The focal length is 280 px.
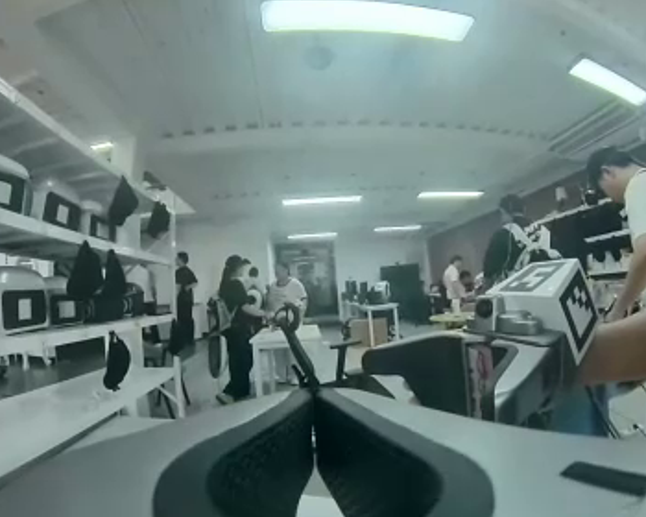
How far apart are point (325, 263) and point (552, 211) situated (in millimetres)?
3944

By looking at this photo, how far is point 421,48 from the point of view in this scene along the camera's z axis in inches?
72.22

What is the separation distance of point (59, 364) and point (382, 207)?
5844 millimetres

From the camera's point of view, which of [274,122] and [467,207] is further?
[467,207]

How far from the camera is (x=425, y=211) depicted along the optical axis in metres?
5.27

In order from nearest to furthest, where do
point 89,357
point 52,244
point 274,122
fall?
point 52,244 → point 274,122 → point 89,357

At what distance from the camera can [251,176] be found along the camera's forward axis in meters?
3.93

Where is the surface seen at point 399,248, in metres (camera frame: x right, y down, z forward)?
(1.511, -0.200, 5.411)

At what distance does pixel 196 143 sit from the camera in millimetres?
2714

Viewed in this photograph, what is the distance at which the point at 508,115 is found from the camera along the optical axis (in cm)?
273.8

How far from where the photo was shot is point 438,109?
268.4cm

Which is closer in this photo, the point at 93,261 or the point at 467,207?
the point at 93,261

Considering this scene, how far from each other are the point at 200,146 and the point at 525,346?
10.496ft

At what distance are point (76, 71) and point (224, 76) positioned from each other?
1.13 metres

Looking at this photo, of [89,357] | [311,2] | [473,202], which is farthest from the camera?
[473,202]

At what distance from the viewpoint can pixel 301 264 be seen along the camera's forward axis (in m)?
5.19

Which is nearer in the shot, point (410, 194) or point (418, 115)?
point (418, 115)

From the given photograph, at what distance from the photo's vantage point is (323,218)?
5.15 m

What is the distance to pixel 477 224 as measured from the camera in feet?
16.41

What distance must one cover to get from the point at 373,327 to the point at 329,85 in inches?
163.35

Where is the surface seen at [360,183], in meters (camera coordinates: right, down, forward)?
(0.649, -1.271, 4.633)

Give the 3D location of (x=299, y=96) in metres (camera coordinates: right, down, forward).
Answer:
(-0.199, -1.497, 2.357)

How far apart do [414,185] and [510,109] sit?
2.34 m
